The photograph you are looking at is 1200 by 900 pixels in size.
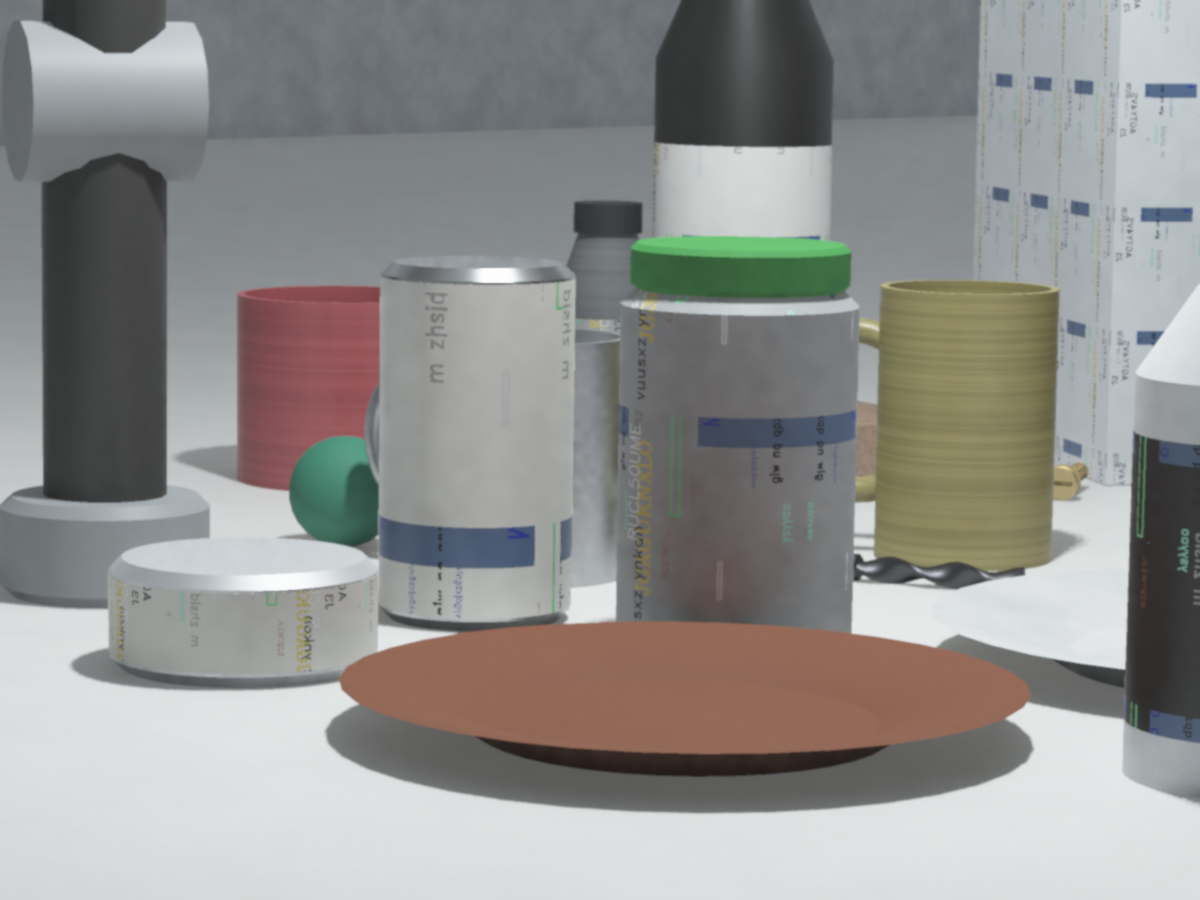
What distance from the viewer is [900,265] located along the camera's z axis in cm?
287.4

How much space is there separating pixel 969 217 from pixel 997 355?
2.173 meters

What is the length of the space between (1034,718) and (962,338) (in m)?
0.290

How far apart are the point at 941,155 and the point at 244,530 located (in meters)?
3.476

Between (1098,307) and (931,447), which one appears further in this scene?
(1098,307)

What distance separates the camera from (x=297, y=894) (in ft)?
2.826

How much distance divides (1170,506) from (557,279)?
296 millimetres

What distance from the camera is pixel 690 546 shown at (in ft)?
3.789

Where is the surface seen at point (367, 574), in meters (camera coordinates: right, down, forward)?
(-0.073, 0.039, 1.134)

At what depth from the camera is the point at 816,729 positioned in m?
1.043

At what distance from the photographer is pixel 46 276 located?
4.130 ft

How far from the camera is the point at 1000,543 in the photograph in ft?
4.454

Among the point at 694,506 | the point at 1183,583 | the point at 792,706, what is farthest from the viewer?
the point at 694,506

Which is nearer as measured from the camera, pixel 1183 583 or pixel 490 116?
pixel 1183 583

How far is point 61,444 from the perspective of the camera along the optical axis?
125.9cm

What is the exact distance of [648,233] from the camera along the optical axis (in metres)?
3.205

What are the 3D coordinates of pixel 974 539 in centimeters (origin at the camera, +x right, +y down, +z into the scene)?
(14.0, 3.4, 135.6)

